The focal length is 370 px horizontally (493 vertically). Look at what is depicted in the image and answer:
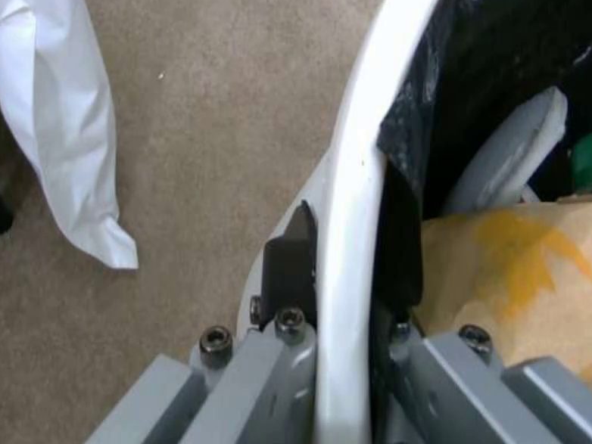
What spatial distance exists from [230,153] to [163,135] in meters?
0.088

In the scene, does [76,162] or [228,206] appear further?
[228,206]

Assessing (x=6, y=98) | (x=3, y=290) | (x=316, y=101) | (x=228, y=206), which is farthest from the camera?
(x=316, y=101)

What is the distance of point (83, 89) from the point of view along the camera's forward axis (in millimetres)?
321

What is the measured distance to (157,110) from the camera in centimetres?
49.2

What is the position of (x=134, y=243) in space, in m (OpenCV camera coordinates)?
(-0.183, 0.019, 0.411)

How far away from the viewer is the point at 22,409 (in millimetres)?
337

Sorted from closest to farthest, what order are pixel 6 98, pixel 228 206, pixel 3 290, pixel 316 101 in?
pixel 6 98, pixel 3 290, pixel 228 206, pixel 316 101

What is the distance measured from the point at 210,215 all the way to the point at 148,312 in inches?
4.51

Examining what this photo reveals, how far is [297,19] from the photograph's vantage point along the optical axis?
639mm

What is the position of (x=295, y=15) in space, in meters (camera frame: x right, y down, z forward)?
(-0.001, -0.266, 0.641)

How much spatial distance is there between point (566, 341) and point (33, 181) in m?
0.490

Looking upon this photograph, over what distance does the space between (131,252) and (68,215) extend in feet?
0.259

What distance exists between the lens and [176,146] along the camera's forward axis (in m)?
0.480

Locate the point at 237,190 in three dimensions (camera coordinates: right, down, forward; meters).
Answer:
(-0.077, -0.030, 0.484)

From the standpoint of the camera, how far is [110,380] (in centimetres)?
36.7

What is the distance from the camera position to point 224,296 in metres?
0.431

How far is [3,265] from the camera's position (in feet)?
1.228

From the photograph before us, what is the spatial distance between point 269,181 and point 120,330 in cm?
23.0

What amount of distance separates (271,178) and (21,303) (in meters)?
0.304

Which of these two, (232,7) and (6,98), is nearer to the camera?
(6,98)

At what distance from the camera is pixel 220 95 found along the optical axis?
53.0cm

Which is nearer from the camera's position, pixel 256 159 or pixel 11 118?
pixel 11 118
